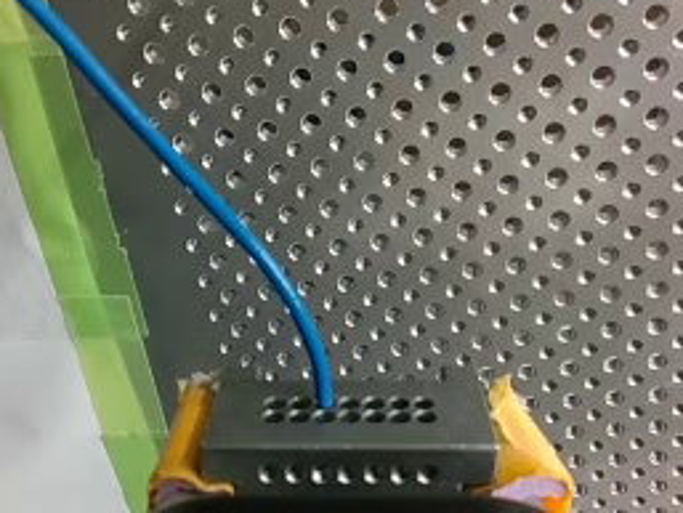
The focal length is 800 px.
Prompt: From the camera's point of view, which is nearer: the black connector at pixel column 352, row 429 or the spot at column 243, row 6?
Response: black connector at pixel column 352, row 429

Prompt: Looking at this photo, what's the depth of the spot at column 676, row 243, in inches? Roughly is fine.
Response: 14

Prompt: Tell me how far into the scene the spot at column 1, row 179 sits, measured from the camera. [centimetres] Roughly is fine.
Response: 39

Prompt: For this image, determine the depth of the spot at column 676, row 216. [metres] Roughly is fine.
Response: 0.35

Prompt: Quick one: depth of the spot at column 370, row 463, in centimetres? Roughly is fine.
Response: 11

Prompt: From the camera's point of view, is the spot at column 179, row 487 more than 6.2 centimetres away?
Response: Yes.

